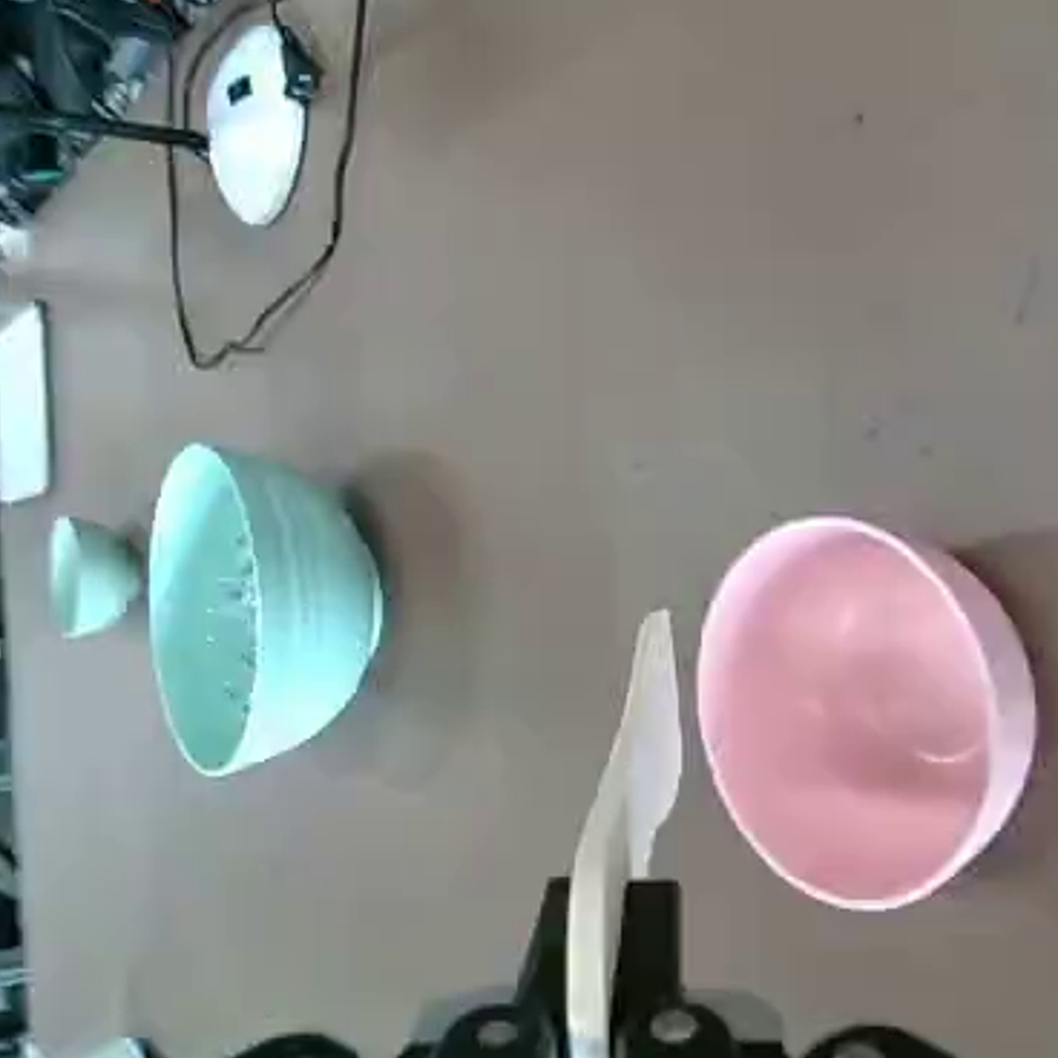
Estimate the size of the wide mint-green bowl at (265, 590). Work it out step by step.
Physical size: about 17.0 cm
Opposite edges: (265, 461), (265, 760)
Size in pixels = 760 - 461 = 299 px
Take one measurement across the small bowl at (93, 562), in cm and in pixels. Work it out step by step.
Physical size: about 10.3 cm
Opposite edges: (94, 524), (94, 631)
Size in pixels = 631 - 524 = 107 px
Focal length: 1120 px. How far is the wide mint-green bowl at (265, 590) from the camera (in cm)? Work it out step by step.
Depth = focal length * physical size / size in pixels = 1120 * 17.0 / 299 = 63.7 cm
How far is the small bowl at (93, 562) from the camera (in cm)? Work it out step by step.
Depth = focal length * physical size / size in pixels = 1120 * 10.3 / 107 = 107.8 cm
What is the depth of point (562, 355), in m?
0.539
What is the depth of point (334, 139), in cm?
72.4
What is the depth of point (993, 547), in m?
0.360
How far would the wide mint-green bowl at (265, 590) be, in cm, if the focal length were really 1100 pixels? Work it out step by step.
Depth = focal length * physical size / size in pixels = 1100 * 17.0 / 299 = 62.5 cm
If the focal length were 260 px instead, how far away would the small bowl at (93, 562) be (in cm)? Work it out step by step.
Depth = focal length * physical size / size in pixels = 260 * 10.3 / 107 = 25.0 cm
